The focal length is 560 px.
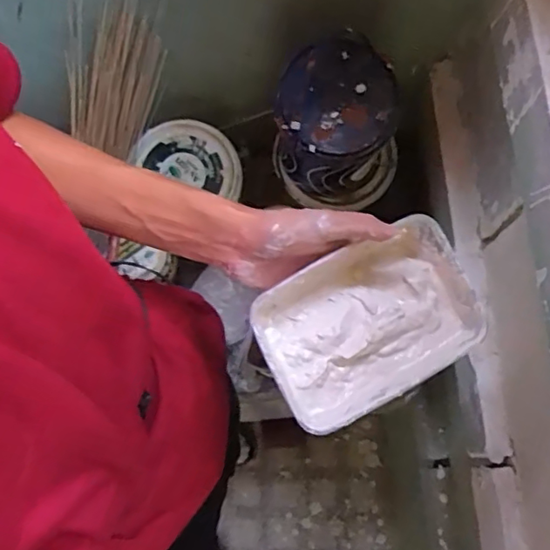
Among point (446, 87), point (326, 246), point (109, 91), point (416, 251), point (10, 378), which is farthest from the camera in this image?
point (446, 87)

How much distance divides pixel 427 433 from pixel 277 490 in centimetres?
58.8

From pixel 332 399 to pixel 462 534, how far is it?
0.609 m

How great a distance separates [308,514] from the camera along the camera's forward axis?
4.564 feet

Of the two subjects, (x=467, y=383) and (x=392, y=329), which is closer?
(x=392, y=329)

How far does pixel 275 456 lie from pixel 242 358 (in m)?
0.587

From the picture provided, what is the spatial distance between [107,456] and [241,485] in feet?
3.544

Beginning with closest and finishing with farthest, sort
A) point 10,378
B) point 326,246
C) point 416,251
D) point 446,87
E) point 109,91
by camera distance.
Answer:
point 10,378 → point 326,246 → point 416,251 → point 109,91 → point 446,87

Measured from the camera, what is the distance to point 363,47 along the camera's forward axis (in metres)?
0.698

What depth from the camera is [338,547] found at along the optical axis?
4.491 ft

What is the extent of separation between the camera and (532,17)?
0.546 metres

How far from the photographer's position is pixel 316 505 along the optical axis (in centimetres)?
139.9

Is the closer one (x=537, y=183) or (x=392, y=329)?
(x=392, y=329)

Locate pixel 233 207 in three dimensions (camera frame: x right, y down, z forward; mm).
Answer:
(-31, -50, 417)

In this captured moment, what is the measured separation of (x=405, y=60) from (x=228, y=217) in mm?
575

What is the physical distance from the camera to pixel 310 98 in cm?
70.8

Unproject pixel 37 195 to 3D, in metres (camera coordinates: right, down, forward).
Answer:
(-0.127, -0.042, 0.303)

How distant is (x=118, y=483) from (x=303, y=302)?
0.199m

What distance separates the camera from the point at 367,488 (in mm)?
1414

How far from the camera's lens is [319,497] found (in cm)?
140.7

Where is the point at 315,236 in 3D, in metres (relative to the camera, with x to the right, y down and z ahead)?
(0.030, -0.028, 0.410)

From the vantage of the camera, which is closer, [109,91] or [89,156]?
[89,156]

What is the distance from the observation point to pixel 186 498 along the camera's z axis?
0.498 m
